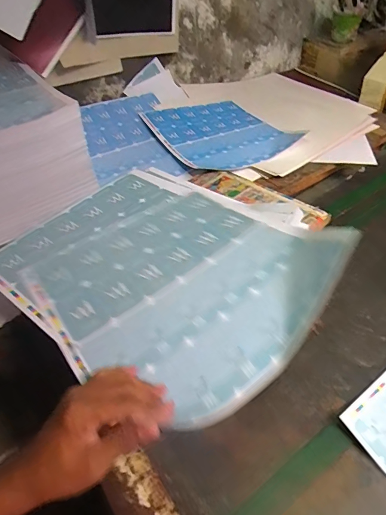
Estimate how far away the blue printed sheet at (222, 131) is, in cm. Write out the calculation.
Endpoints: (167, 148), (305, 132)
Actual size ≈ 40.6 cm
Apparent size = √((305 − 167)² + (148 − 132)²) = 139 px
Focal length ≈ 380 px
Distance from the camera = focal length × actual size / apparent size = 380 × 40.6 / 139 = 111.0 cm
